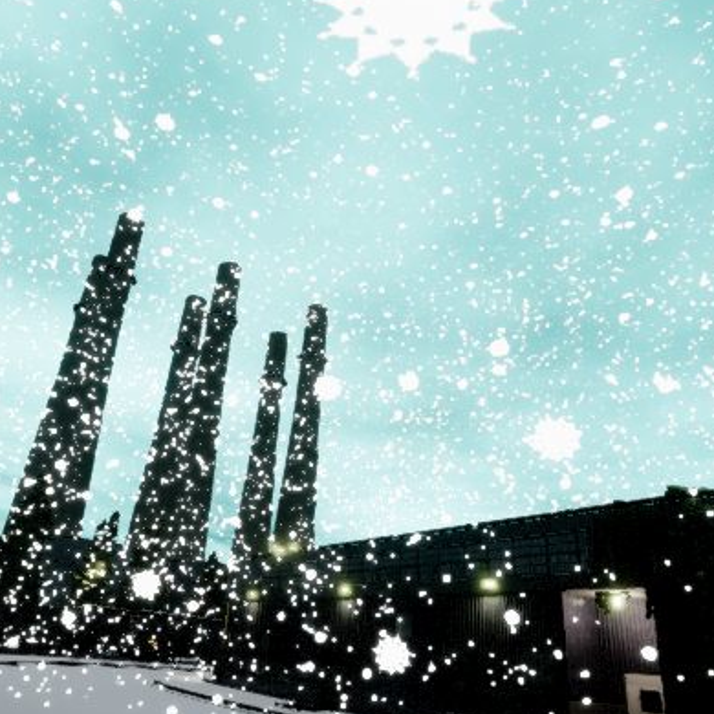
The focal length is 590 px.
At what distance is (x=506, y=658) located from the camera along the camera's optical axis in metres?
20.7

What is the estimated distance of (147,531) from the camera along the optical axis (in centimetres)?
7099

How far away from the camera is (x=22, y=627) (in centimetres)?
5198

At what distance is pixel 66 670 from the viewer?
3679cm

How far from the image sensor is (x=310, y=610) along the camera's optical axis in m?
30.3

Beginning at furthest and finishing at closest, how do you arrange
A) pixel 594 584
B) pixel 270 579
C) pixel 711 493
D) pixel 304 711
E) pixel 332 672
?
pixel 270 579
pixel 332 672
pixel 304 711
pixel 594 584
pixel 711 493

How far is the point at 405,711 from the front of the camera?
75.9 feet

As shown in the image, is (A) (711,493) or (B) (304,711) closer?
(A) (711,493)

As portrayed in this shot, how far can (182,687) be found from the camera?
96.9 feet

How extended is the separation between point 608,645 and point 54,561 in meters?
69.1

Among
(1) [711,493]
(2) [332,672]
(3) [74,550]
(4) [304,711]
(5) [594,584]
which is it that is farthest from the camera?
(3) [74,550]

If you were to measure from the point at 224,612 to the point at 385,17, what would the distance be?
41350 millimetres

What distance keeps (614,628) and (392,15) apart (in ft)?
78.2

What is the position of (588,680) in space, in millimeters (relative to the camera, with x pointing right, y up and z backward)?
(7799, -11127, -19436)

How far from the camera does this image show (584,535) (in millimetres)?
20476

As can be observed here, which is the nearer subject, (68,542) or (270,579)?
(270,579)

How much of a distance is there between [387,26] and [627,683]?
2386 cm

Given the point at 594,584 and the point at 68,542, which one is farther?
the point at 68,542

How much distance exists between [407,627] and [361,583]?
4064 millimetres

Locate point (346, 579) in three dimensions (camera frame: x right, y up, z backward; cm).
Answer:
(-61, -1169, -2919)

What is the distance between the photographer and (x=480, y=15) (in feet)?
1.74

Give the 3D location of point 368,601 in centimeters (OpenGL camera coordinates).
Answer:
(49, -1195, -2716)

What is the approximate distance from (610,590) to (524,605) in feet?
11.3
